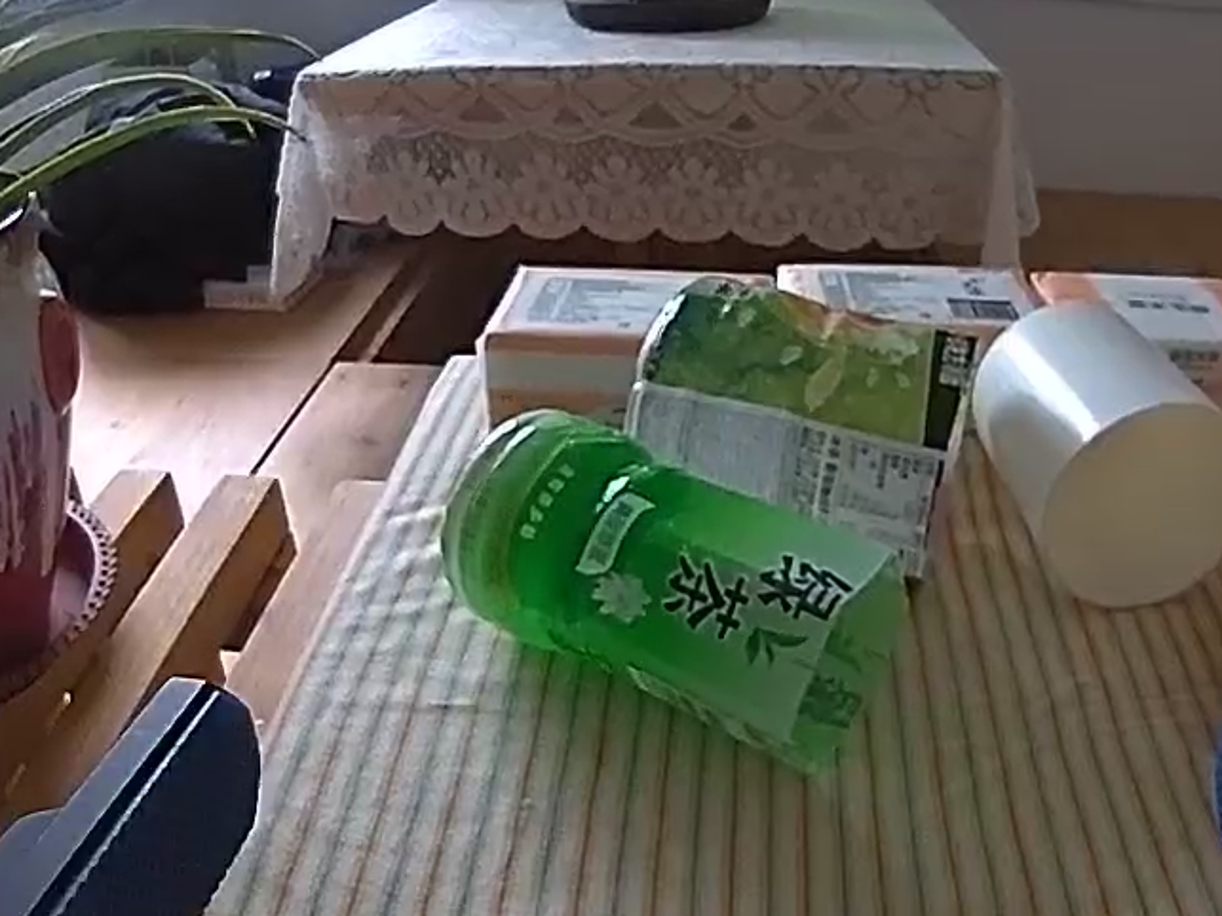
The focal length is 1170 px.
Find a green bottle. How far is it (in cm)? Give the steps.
Position in the image: (677, 588)
Endpoints: (625, 678), (713, 482)
Apparent span = √((713 − 625)² + (678 − 482)²) = 215 px
Actual span ≈ 5.8 cm
Depth = focal length × actual span / apparent span = 1170 × 5.8 / 215 = 31.6 cm
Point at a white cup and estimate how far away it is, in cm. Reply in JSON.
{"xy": [1116, 458], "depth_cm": 34.2}
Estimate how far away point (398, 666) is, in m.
0.333
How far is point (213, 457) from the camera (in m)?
1.037
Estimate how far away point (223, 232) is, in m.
1.301
